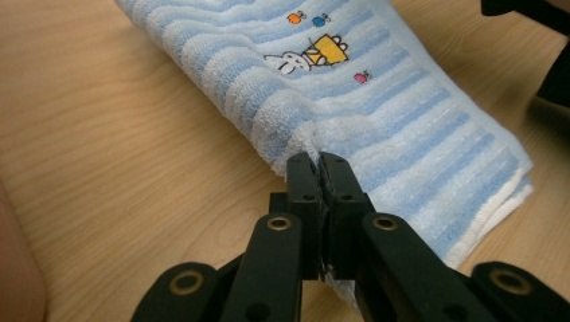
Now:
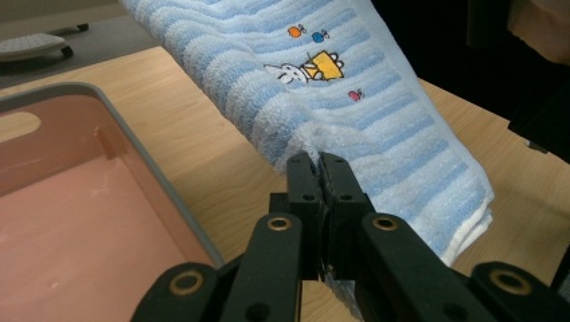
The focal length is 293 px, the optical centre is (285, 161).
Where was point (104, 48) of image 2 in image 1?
out of view
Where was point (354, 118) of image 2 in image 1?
moved
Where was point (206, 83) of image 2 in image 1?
moved
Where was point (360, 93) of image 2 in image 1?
moved
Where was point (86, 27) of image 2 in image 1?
out of view
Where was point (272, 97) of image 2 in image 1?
moved
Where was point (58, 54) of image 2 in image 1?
out of view
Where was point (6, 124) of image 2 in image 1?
out of view
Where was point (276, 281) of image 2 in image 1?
on the gripper
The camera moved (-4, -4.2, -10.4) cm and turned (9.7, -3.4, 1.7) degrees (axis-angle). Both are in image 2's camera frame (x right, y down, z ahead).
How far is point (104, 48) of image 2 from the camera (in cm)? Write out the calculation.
In image 1: out of view, so can't triangulate
Depth ~ 163.8 cm
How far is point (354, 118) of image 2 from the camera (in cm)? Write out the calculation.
In image 1: it moved, so can't triangulate
Depth ~ 17.2 cm
